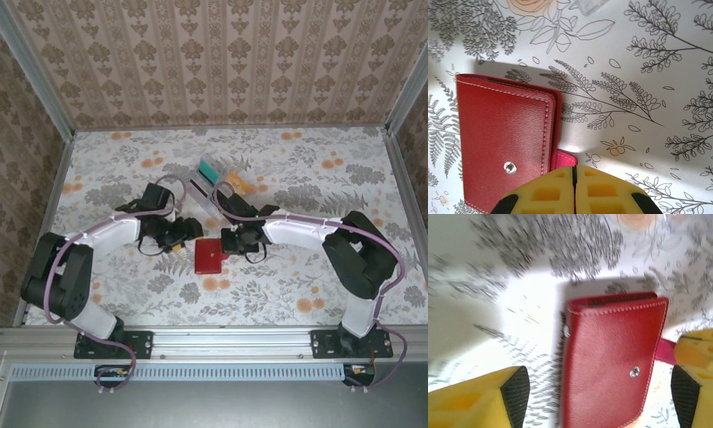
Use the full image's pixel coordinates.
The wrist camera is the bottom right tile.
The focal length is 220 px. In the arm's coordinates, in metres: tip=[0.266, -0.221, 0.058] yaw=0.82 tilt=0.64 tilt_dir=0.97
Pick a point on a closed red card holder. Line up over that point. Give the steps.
Closed red card holder: at (611, 356)
Spot straight below the gripper: (560, 339)
Offset right in the picture ≈ 0.029 m
Offset up in the picture ≈ -0.019 m
Picture right, in the arm's axes = (cos(yaw), sin(yaw)) = (cos(0.82), sin(0.82)) = (0.682, 0.731)
Picture up, in the arm's axes = (-sin(yaw), cos(yaw)) = (-0.731, 0.682)
Move = offset right × picture right + offset up × picture up = 0.029 × (0.682, 0.731) + (-0.019) × (-0.731, 0.682) = (0.034, 0.008) m
New position = tip + move = (0.266, -0.221) + (0.034, 0.008) = (0.300, -0.213) m
Distance to move = √(0.034² + 0.008²) = 0.035 m
Already lined up (within 0.02 m)? 0.035 ≥ 0.02, so no
